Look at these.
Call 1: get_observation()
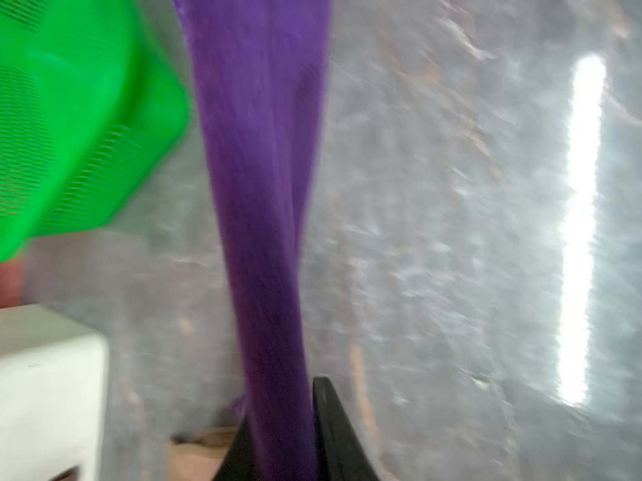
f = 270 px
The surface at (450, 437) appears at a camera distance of 18.2cm.
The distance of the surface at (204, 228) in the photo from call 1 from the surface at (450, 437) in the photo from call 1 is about 24.5cm.
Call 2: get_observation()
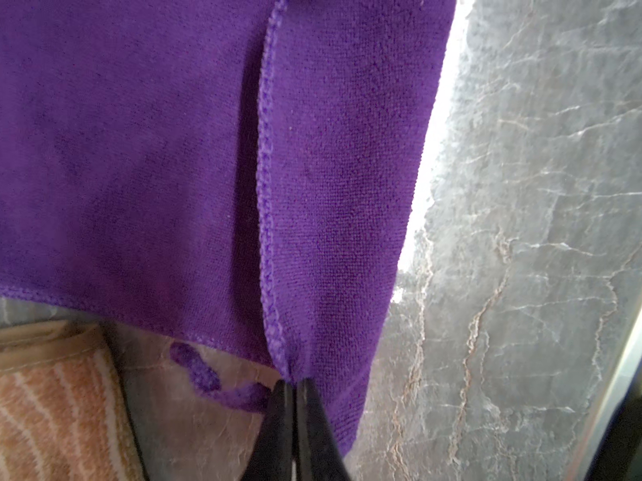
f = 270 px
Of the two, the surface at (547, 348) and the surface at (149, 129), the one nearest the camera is the surface at (149, 129).
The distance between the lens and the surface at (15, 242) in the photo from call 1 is 20.2cm.
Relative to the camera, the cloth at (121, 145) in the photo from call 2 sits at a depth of 9.4cm.
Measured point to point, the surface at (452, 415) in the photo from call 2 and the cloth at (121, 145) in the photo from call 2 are 18.6cm apart.
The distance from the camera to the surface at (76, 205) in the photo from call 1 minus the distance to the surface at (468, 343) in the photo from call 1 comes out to 5.9cm.
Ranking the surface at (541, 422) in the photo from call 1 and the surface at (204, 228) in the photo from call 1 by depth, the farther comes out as the surface at (204, 228) in the photo from call 1.
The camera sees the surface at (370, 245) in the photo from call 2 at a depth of 11.0cm.
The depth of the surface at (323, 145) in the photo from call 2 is 10.3cm.
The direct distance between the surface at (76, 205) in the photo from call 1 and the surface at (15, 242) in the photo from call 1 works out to 5.4cm.
